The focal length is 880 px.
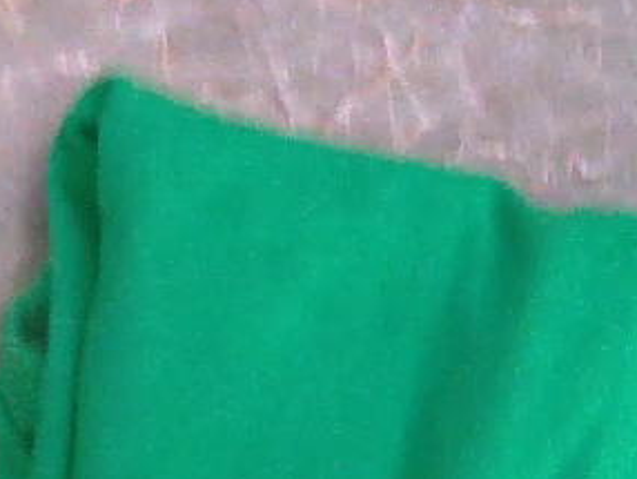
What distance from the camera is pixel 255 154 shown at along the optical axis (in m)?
0.19

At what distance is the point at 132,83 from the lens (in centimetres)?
18.2

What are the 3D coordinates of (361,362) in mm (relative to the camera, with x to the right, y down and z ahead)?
(9, 27, 193)

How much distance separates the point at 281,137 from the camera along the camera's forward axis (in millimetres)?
194

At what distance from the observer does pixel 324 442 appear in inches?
7.17

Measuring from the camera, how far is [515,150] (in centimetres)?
23.5

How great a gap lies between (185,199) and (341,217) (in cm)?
3.7

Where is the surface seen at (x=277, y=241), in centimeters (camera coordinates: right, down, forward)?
(-0.9, 0.1, 18.9)

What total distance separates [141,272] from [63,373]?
0.99 inches

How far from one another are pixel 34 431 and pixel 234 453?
4.0 cm

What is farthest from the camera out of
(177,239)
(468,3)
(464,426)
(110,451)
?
(468,3)

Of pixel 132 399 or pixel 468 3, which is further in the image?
pixel 468 3

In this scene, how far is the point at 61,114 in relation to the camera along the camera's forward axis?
17.6 centimetres

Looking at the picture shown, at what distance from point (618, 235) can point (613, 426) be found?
0.157 feet

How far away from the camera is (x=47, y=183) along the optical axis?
17.0 centimetres

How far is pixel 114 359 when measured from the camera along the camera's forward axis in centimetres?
16.1

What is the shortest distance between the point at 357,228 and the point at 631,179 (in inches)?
3.68

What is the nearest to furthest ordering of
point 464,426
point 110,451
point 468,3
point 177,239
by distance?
point 110,451 → point 177,239 → point 464,426 → point 468,3

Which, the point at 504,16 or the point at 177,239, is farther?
the point at 504,16

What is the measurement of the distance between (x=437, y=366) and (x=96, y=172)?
8.7 centimetres

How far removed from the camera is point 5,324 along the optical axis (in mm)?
163

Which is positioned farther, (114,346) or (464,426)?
(464,426)

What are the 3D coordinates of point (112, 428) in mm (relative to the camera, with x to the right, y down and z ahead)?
(-38, 35, 157)
